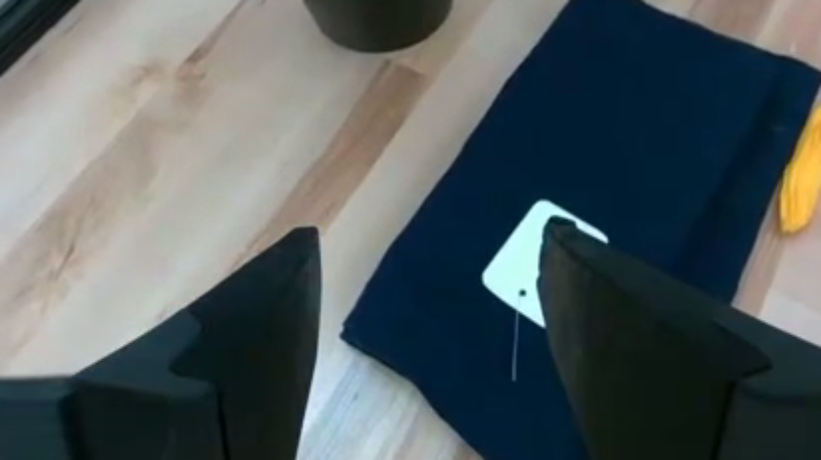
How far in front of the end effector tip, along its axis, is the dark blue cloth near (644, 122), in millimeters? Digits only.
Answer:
189
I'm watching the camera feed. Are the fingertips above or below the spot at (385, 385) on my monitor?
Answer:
above
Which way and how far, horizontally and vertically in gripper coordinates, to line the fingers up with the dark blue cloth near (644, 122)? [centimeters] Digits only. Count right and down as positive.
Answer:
+12.0, +3.9
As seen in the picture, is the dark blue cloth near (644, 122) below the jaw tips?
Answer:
no
